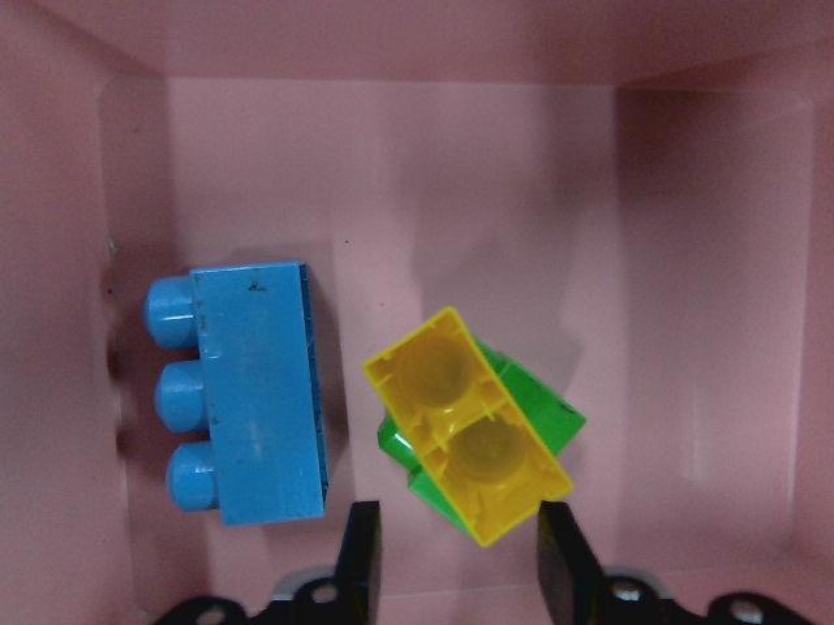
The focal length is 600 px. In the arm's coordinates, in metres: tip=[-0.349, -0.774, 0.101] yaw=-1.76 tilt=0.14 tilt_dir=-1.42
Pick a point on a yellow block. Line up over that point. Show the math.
Yellow block: at (471, 435)
Spot straight below the gripper: (447, 490)
Offset right in the image: about 0.009 m
Offset up in the image: about 0.016 m
Image right, in the arm's axes = (cos(yaw), sin(yaw)) = (cos(-1.76), sin(-1.76)) = (-0.188, -0.982)
Image up, in the arm's axes = (-sin(yaw), cos(yaw)) = (0.982, -0.188)
Move = offset right * image right + offset up * image up = 0.009 * (-0.188, -0.982) + 0.016 * (0.982, -0.188) = (0.014, -0.012) m
Target = tip + move = (-0.349, -0.774) + (0.014, -0.012) = (-0.335, -0.786) m
Distance to move = sqrt(0.014^2 + (-0.012)^2) = 0.018 m
Lined up before the move (within 0.02 m)? 0.018 < 0.02, so yes
